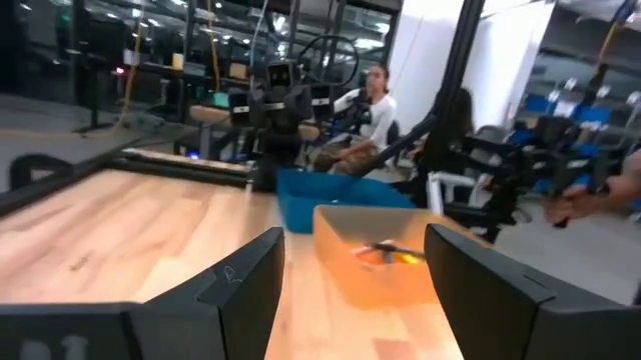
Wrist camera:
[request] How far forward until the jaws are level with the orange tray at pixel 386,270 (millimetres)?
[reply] 234 millimetres
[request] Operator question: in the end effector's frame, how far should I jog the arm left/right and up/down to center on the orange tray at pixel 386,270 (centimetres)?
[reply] 6.4 centimetres to the right, then 17.6 centimetres down
